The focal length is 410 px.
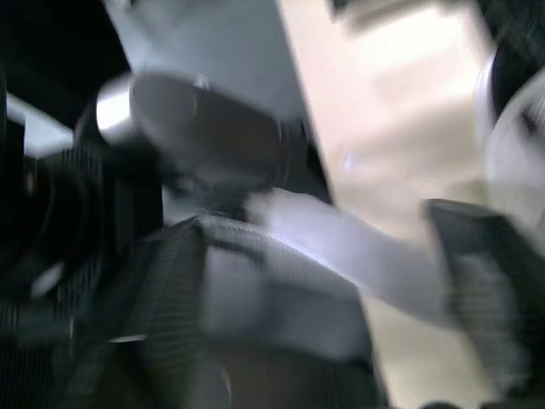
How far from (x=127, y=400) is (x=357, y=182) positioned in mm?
131

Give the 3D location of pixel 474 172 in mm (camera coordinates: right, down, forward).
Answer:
(82, -13, 162)

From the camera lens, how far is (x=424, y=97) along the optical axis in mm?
180

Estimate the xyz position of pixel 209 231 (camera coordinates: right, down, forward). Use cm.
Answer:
(-1.5, 0.7, 10.1)

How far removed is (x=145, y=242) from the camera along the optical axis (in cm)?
8.8

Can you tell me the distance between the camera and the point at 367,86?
190mm

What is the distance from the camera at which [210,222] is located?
0.352 ft

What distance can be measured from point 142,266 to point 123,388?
0.071 feet

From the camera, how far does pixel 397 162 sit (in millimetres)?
175

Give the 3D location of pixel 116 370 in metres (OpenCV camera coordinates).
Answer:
(-0.024, 0.026, 0.065)

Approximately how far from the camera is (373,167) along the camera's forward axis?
0.176 metres

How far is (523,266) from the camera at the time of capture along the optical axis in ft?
0.223

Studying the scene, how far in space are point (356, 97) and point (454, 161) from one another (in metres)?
0.054

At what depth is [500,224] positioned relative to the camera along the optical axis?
7.9 centimetres

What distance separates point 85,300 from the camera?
0.184 m
